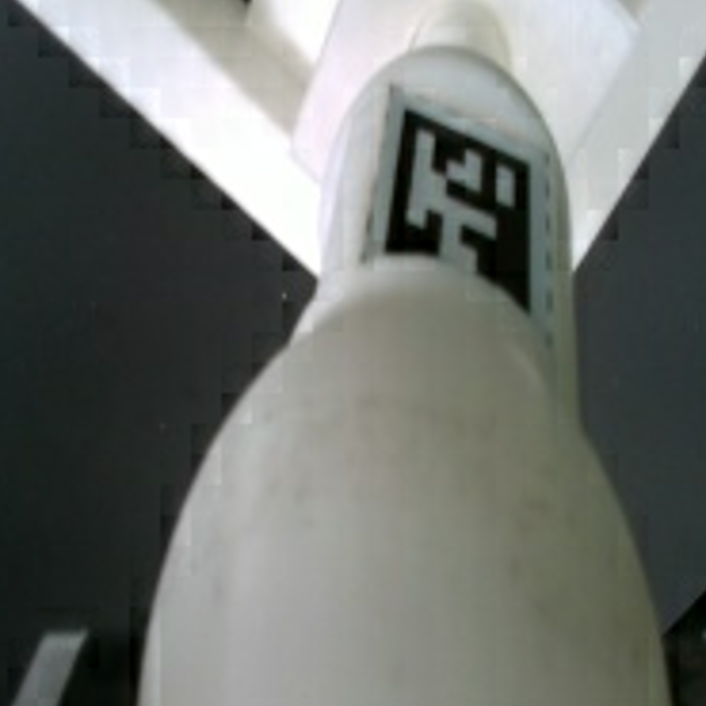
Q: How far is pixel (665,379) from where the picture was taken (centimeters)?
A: It's about 24.3 centimeters away.
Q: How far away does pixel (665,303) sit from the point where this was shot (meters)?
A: The depth is 0.230 meters.
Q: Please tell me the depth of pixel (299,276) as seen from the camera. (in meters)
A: I'd estimate 0.232 meters.
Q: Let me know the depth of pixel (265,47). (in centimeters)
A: It's about 18.4 centimeters away.
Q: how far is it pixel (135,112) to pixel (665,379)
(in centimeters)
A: Around 21.1 centimeters, point to point.
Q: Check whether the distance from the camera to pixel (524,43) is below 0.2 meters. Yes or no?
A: Yes
